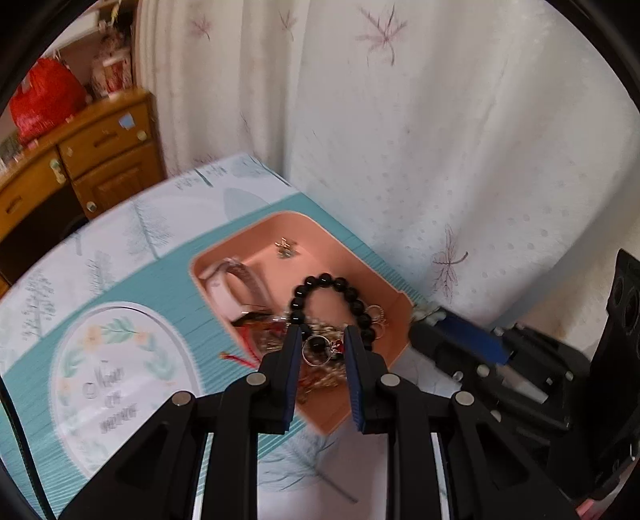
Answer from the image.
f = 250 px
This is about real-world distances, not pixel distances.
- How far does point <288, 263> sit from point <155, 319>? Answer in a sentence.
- That's roughly 15.2 cm.
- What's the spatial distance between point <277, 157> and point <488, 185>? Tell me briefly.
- Approximately 34.9 cm.
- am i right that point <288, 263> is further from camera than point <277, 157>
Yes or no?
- No
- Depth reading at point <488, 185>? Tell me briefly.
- 18.3 cm, roughly.
